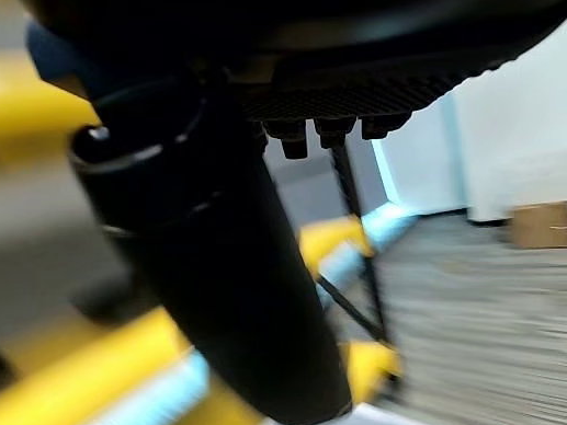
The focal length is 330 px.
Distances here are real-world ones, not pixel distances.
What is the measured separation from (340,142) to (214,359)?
100mm

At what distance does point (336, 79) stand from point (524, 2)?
31mm

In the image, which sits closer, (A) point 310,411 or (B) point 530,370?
(A) point 310,411

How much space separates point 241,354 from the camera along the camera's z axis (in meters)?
0.07

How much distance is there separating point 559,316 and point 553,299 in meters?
0.11

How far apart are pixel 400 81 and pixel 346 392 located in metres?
0.09

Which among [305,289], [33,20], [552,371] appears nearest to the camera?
[33,20]

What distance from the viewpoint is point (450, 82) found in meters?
0.07

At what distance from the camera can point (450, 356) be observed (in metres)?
1.07

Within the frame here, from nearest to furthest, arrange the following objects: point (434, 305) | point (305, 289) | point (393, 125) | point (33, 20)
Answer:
point (33, 20) → point (305, 289) → point (393, 125) → point (434, 305)

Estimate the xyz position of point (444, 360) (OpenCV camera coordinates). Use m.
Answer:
(0.543, 0.501, 1.054)

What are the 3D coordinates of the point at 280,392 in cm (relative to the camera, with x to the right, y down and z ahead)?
(-0.1, 4.7, 8.3)

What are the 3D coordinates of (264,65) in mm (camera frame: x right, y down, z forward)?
(-3, -26, 60)

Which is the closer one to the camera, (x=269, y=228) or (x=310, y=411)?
(x=269, y=228)

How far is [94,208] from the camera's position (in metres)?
0.06

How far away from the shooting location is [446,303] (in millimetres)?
1356

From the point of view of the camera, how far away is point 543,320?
3.546 feet

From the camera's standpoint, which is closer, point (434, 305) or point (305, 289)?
point (305, 289)

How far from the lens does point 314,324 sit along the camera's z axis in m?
0.08

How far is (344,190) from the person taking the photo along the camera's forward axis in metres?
0.79

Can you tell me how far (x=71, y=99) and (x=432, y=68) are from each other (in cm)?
48.8

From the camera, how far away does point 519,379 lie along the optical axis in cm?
88.9

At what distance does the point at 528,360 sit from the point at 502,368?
8.1cm
